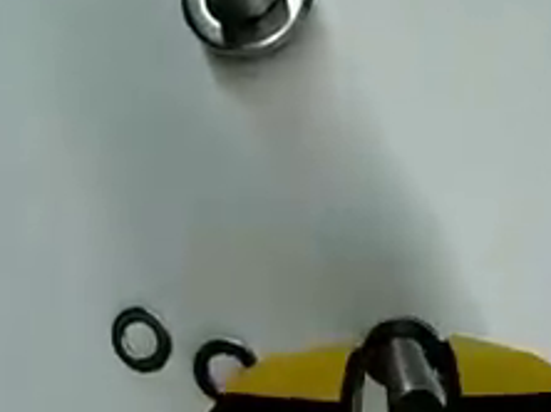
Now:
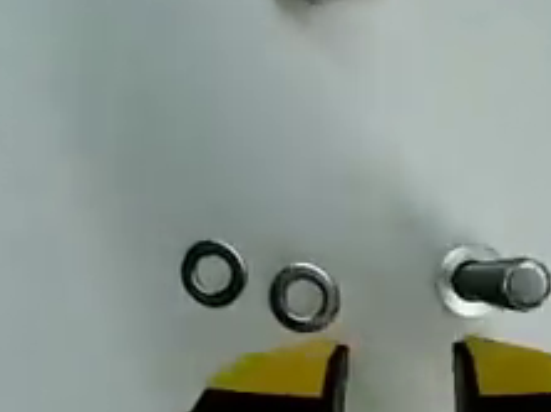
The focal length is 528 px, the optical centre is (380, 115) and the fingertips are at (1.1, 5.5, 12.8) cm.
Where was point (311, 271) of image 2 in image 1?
[233, 346]
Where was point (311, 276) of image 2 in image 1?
[232, 350]
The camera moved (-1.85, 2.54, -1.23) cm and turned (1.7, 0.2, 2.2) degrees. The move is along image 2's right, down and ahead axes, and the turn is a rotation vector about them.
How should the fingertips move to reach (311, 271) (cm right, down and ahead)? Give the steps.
Match in image 1: (233, 346)
Lens distortion: too large to triangulate
Estimated depth ≈ 14.0 cm
Right of the camera ≈ -1.9 cm
Down from the camera ≈ 4.3 cm
Offset = (right, down, depth) - fingertips = (-1.9, 4.3, 14.0) - (1.1, 5.5, 12.8) = (-3.0, -1.2, 1.2) cm
Would the fingertips close on that exact spot? maybe
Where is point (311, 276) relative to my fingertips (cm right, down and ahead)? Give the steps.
Match in image 1: (232, 350)
Lens distortion: too large to triangulate
Estimated depth ≈ 14.0 cm
Right of the camera = (x - centre x) × depth / focal length = (311 - 380) × 14.0 / 528 = -1.8 cm
Down from the camera = (y - centre y) × depth / focal length = (276 - 115) × 14.0 / 528 = 4.3 cm
Offset = (right, down, depth) - fingertips = (-1.8, 4.3, 14.0) - (1.1, 5.5, 12.8) = (-2.9, -1.2, 1.2) cm
Would the fingertips close on that exact spot? maybe
